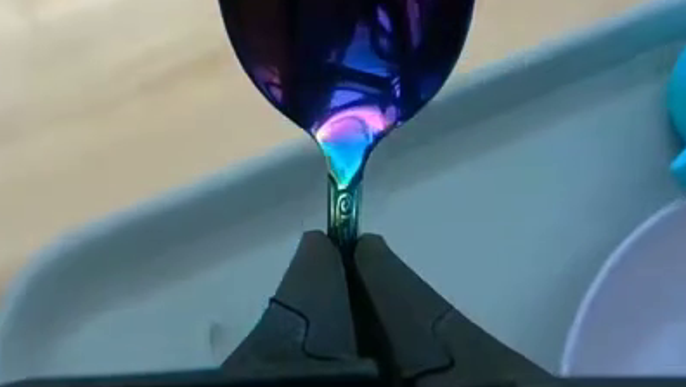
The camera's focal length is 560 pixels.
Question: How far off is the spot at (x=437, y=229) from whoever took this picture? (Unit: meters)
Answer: About 0.283 m from the camera.

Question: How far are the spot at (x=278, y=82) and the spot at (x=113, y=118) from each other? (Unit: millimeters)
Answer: Around 220 mm.

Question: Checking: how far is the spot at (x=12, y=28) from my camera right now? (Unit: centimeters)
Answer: I'd estimate 30.4 cm.

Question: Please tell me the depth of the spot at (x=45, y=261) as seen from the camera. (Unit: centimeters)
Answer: It's 25.3 cm away.

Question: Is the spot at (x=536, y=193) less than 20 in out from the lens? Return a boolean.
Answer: true

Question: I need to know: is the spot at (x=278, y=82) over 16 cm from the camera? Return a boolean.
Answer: false

